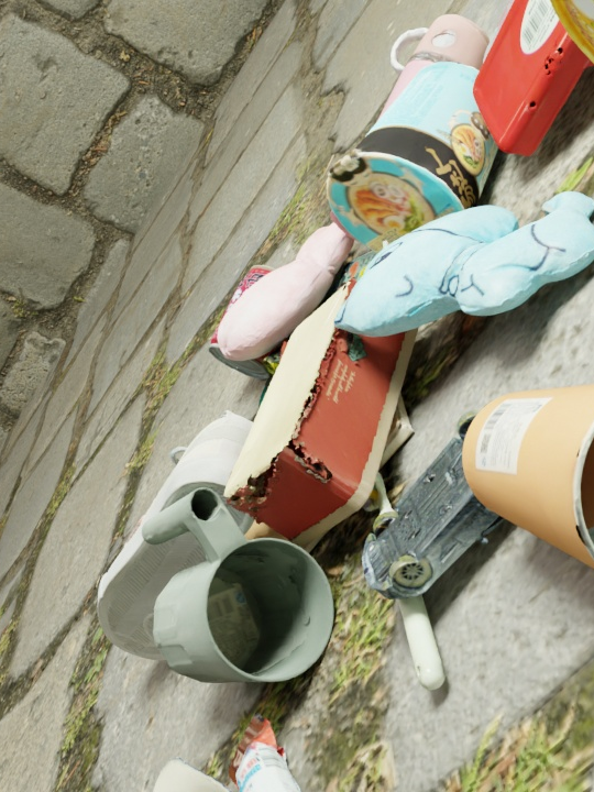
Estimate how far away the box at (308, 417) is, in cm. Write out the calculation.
Edge pixels: (347, 286), (250, 515)
True size ≈ 16.3 cm
Size in pixels = √((347 − 250)² + (515 − 286)²) = 249 px
Focal length ≈ 1010 px
Depth = focal length × true size / size in pixels = 1010 × 16.3 / 249 = 66.1 cm
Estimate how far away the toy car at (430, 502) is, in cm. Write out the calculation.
Edge pixels: (472, 418), (363, 551)
True size ≈ 8.7 cm
Size in pixels = √((472 − 363)² + (551 − 418)²) = 172 px
Depth = focal length × true size / size in pixels = 1010 × 8.7 / 172 = 51.1 cm
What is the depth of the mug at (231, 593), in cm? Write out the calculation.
Edge pixels: (212, 489), (212, 682)
True size ≈ 12.1 cm
Size in pixels = 682 − 489 = 193 px
Depth = focal length × true size / size in pixels = 1010 × 12.1 / 193 = 63.3 cm
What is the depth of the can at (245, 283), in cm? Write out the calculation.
Edge pixels: (255, 265), (255, 379)
True size ≈ 11.0 cm
Size in pixels = 379 − 265 = 114 px
Depth = focal length × true size / size in pixels = 1010 × 11.0 / 114 = 97.5 cm
